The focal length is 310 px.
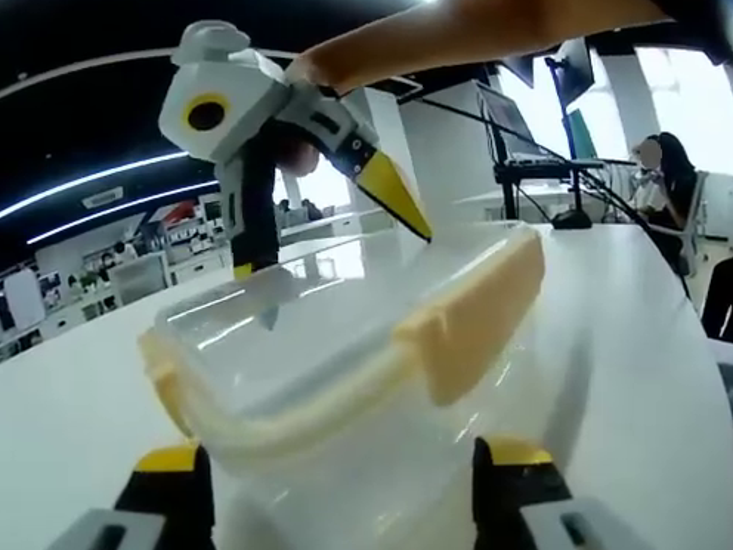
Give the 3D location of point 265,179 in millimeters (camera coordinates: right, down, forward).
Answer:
(-72, -71, 212)

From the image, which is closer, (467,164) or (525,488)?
(525,488)

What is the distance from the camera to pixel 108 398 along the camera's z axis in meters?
0.209

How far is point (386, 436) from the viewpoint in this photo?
13.9 centimetres

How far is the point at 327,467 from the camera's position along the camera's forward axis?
124mm

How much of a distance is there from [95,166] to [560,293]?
197.48 inches

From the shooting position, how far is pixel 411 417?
150 millimetres

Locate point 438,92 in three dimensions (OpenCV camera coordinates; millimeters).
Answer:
(1247, -3017, 4449)

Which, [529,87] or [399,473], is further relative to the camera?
[529,87]

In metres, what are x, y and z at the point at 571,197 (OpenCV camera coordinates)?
(1.238, -0.482, 1.545)

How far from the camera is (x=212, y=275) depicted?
885 millimetres

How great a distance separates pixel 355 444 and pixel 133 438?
160mm

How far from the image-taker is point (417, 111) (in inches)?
187.38

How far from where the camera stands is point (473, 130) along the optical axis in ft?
14.040

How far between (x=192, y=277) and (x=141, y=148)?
9.391 ft

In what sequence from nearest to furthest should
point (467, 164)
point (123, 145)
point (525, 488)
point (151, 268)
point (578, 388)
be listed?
point (525, 488), point (578, 388), point (151, 268), point (123, 145), point (467, 164)

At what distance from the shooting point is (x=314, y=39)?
253.8 cm

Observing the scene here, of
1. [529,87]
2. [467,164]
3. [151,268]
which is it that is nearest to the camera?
[529,87]

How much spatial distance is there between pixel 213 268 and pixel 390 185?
7.840ft

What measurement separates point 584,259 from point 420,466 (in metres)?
0.358

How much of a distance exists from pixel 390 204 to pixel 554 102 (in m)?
4.612

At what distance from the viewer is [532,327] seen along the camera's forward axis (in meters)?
0.212

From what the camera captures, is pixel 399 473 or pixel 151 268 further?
pixel 151 268
